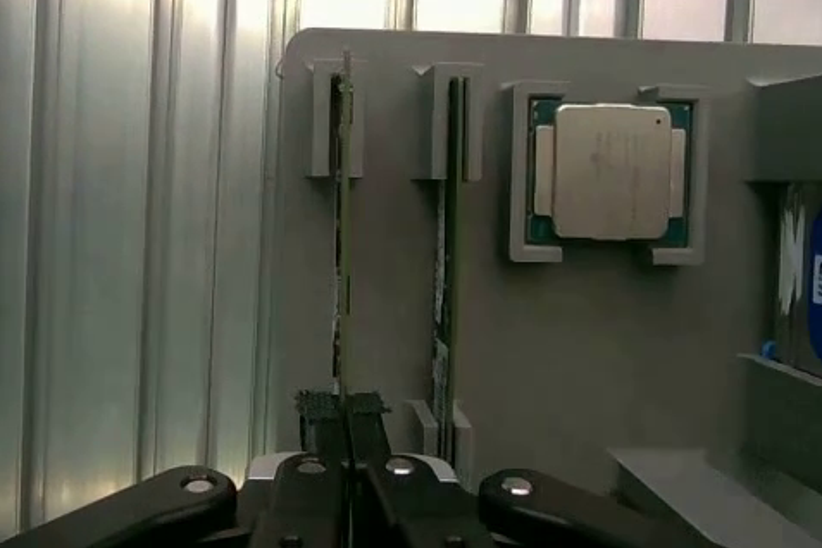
the square silver processor_width: 4.8 centimeters
